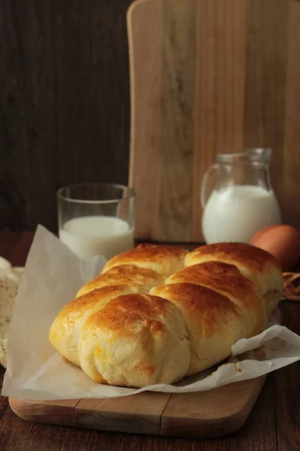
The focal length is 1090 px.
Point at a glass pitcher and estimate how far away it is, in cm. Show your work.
Pixel: (239, 197)
Opposite edges: (225, 240), (255, 149)
Apparent size = √((255 − 225)² + (240 − 149)²) = 96 px
Real size ≈ 11.5 cm
Depth = focal length × real size ÷ apparent size = 1090 × 11.5 ÷ 96 = 130.6 cm
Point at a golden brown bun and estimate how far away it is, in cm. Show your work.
Pixel: (166, 313)
Opposite edges: (56, 347), (281, 275)
Apparent size = √((281 − 56)² + (347 − 275)²) = 236 px
Real size ≈ 20.9 cm
Depth = focal length × real size ÷ apparent size = 1090 × 20.9 ÷ 236 = 96.5 cm
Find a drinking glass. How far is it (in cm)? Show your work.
Pixel: (97, 219)
Opposite edges: (58, 205), (133, 231)
Apparent size = √((133 − 58)² + (231 − 205)²) = 79 px
Real size ≈ 9.3 cm
Depth = focal length × real size ÷ apparent size = 1090 × 9.3 ÷ 79 = 128.3 cm
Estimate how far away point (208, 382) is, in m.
0.930
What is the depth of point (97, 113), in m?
1.433
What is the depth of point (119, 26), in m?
1.390
